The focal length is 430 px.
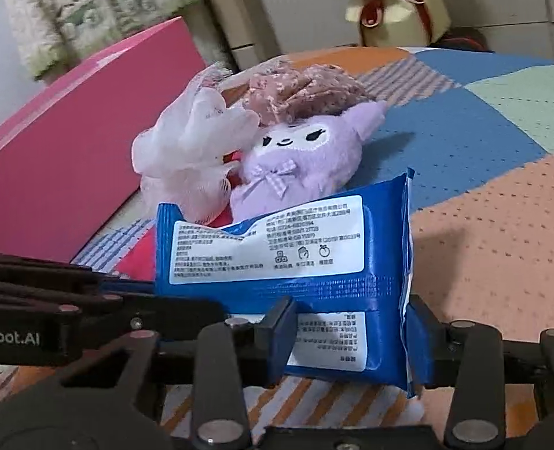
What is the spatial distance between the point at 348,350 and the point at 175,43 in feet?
1.184

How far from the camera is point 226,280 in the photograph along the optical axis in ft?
0.566

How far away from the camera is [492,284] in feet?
0.537

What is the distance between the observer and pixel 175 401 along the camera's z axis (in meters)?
0.179

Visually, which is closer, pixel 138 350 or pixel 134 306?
pixel 138 350

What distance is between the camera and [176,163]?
234 mm

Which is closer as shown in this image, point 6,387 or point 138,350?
point 138,350

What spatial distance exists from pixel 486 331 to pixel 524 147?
179 millimetres

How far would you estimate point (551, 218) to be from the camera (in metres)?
0.174

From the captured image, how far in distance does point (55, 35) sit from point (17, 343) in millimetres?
1118

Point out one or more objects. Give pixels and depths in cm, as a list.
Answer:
- smooth pink box (69, 159): 32.4 cm
- woven patchwork cloth cover (543, 217): 17.7 cm

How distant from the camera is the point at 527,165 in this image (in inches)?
8.18

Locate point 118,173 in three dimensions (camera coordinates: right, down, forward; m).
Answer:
(-0.142, -0.044, 0.364)

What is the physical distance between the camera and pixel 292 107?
26.2cm

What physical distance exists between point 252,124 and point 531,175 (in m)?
0.167

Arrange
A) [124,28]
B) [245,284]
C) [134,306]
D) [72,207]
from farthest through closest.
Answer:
[124,28] > [72,207] > [245,284] > [134,306]

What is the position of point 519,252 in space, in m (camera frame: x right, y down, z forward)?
(0.106, 0.013, 0.169)

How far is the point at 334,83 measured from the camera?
0.888ft
